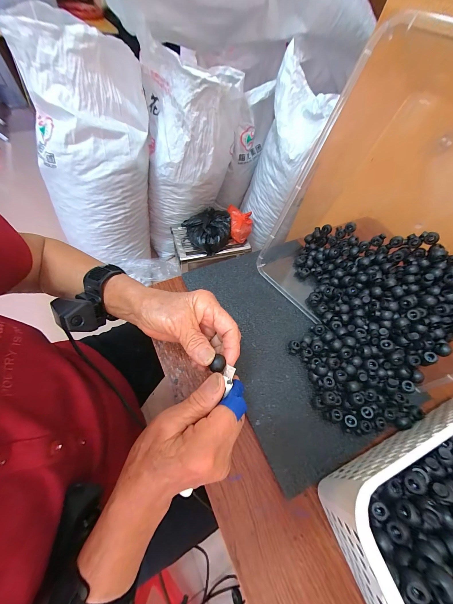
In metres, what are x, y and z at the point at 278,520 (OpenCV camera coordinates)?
(0.058, 0.241, 0.246)

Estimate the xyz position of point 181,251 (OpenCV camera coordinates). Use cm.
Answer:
(-20.2, -22.8, 101.0)

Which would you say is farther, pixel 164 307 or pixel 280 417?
pixel 280 417

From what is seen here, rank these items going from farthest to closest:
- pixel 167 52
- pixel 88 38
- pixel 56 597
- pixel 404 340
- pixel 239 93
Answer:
pixel 239 93 > pixel 167 52 > pixel 88 38 > pixel 404 340 > pixel 56 597

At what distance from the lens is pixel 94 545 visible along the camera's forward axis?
170mm

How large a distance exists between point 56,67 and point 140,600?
109.7 cm

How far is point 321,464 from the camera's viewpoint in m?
0.27

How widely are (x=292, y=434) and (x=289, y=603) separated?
0.14m

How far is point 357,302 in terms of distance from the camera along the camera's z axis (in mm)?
332

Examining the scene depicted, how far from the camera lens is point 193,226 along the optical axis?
851mm

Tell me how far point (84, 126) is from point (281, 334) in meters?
0.70

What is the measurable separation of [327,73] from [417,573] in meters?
1.04

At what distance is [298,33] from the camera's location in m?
0.59

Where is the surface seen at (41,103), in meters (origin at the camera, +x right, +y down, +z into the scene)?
(-0.454, -0.486, 0.548)

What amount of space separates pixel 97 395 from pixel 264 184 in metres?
0.77

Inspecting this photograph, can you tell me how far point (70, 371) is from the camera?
267 mm

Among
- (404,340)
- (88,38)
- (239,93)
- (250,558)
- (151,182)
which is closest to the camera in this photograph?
(250,558)

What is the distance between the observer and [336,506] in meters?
0.23

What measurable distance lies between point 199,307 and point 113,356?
31.4 centimetres

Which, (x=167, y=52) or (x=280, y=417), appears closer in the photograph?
(x=280, y=417)

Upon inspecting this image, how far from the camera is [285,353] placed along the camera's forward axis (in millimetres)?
335

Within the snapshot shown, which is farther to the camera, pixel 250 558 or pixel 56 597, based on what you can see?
pixel 250 558

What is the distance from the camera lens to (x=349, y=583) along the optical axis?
8.90 inches
